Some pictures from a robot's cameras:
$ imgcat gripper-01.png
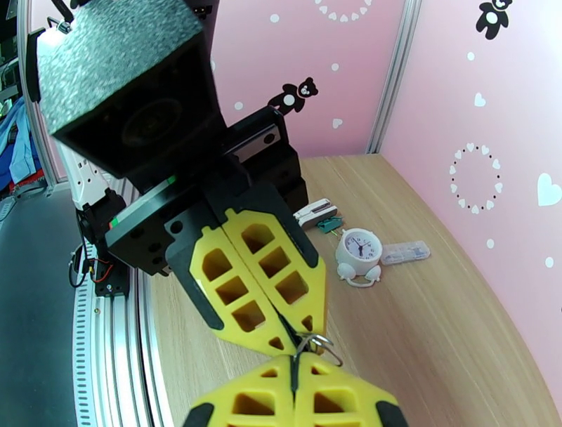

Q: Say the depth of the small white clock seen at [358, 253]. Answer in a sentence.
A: Along the camera's viewing axis, the small white clock seen at [358, 253] is 0.561 meters out.
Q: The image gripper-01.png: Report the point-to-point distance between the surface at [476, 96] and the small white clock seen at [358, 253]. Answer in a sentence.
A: The distance from the surface at [476, 96] to the small white clock seen at [358, 253] is 0.482 meters.
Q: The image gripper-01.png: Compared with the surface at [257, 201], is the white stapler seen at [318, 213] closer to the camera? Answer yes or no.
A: No.
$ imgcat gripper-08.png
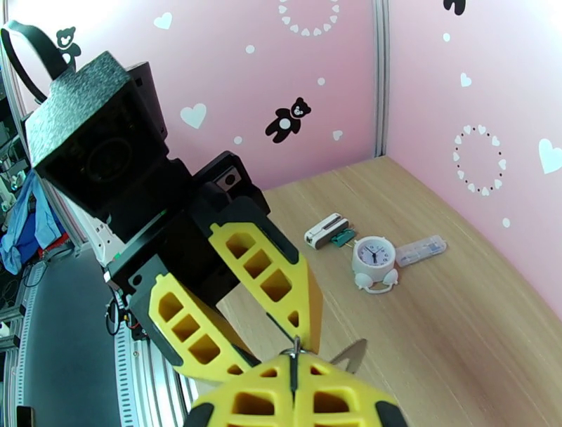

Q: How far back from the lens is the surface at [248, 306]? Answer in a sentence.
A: The estimated depth of the surface at [248, 306] from the camera is 0.537 meters.
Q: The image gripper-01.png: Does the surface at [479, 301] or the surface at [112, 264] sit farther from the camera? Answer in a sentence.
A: Of the surface at [479, 301] and the surface at [112, 264], the one sitting further away is the surface at [479, 301].
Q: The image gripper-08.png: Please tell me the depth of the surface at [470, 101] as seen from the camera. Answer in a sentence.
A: The z-distance from the camera to the surface at [470, 101] is 0.546 meters.
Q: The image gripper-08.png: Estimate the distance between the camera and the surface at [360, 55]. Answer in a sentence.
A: The image puts the surface at [360, 55] at a depth of 0.767 meters.
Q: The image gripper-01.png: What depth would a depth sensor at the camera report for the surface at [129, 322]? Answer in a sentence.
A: The surface at [129, 322] lies at roughly 0.411 meters from the camera.
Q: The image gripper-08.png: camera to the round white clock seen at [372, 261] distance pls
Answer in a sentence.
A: The z-distance from the camera to the round white clock seen at [372, 261] is 0.559 meters.
